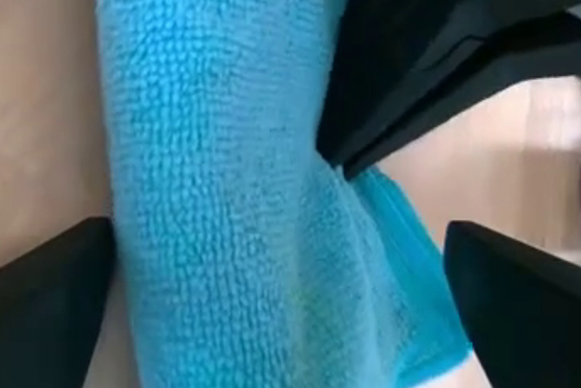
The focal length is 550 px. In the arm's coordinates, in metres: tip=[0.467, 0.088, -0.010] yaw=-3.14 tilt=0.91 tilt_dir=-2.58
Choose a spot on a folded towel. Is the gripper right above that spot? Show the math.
Folded towel: pixel (232, 160)
Where the gripper would land: (266, 250)
Error right in the picture ≈ -0.012 m
Error up in the picture ≈ 0.017 m
Picture right, in the arm's axes = (cos(yaw), sin(yaw)) = (cos(-3.14), sin(-3.14)) = (-1.000, -0.002)
Picture up, in the arm's axes = (-sin(yaw), cos(yaw)) = (0.002, -1.000)
Move = error right × picture right + error up × picture up = -0.012 × (-1.000, -0.002) + 0.017 × (0.002, -1.000) = (0.012, -0.017) m
New position = tip + move = (0.467, 0.088) + (0.012, -0.017) = (0.479, 0.071) m
Distance to move = √(0.012² + (-0.017)²) = 0.021 m
Lined up (within 0.02 m)? 0.021 ≥ 0.02, so no
